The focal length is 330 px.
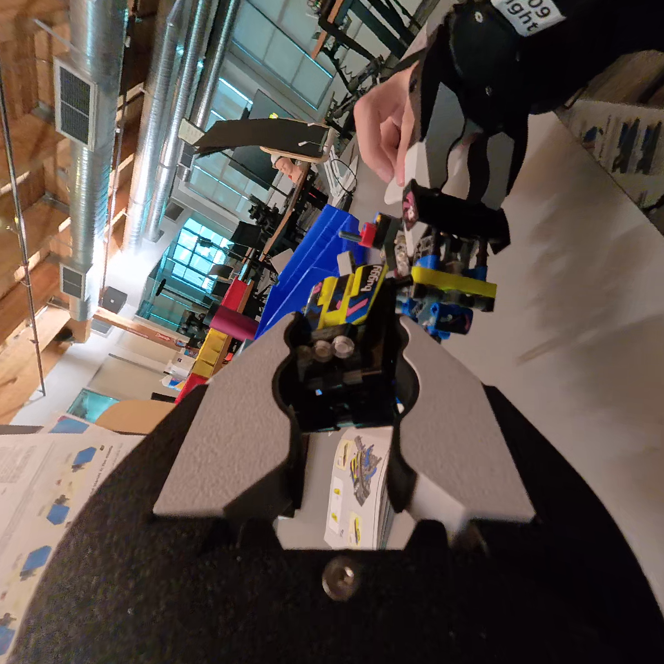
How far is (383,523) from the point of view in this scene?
284 millimetres

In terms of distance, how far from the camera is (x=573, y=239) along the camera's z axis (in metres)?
0.257

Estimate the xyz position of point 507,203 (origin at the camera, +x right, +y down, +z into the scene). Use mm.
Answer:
(189, -135, 352)

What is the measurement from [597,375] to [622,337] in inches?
1.08

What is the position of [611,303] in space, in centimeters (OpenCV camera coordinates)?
(18.3, -1.8, 20.8)

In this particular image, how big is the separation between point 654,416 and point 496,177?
0.171 m

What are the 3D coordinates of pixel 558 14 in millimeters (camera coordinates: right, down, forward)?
(135, -187, 202)

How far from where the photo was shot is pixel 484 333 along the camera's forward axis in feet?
0.960

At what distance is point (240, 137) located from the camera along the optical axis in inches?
48.67

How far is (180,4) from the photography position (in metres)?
4.657

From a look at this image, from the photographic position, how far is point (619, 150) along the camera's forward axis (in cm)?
52.3

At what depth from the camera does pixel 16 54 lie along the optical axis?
11.204 feet

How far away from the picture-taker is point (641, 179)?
0.547 metres

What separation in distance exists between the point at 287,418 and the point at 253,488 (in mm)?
20

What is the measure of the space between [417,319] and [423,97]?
0.131 meters

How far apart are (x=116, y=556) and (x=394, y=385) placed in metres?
0.087

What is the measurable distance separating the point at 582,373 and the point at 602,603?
0.650 ft

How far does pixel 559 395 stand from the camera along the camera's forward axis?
210 mm
